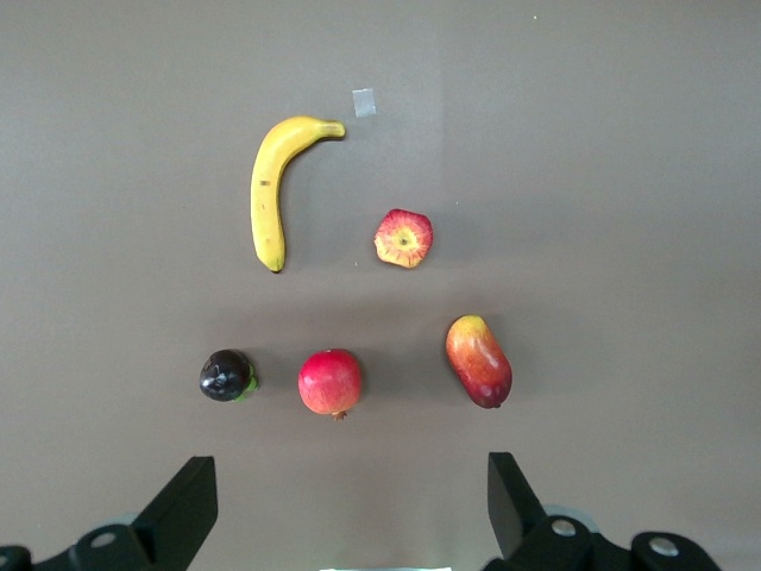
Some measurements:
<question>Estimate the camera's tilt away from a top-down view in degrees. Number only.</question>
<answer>11</answer>
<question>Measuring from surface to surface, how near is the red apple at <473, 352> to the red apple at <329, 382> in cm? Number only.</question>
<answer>10.7</answer>
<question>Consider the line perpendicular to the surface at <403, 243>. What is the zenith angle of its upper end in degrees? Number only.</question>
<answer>5</answer>
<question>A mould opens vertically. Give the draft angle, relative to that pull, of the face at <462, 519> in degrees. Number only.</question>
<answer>90</answer>
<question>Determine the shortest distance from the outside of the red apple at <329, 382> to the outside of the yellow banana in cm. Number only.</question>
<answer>10.8</answer>
